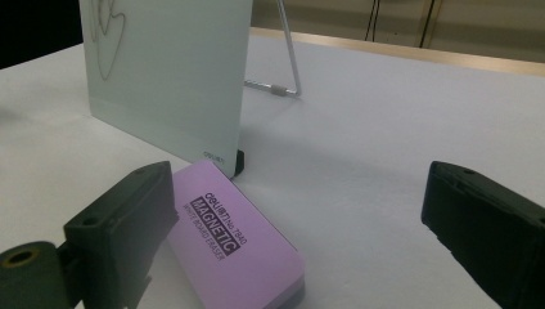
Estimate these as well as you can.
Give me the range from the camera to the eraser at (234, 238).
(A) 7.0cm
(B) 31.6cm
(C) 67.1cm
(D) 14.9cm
D
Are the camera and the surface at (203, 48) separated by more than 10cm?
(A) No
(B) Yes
B
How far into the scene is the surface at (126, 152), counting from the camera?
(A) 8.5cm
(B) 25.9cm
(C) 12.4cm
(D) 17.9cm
B
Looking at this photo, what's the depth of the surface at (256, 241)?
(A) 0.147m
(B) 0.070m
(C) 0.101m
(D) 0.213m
A
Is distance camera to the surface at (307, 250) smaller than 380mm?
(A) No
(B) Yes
B
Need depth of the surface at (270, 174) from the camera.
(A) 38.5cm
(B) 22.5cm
B
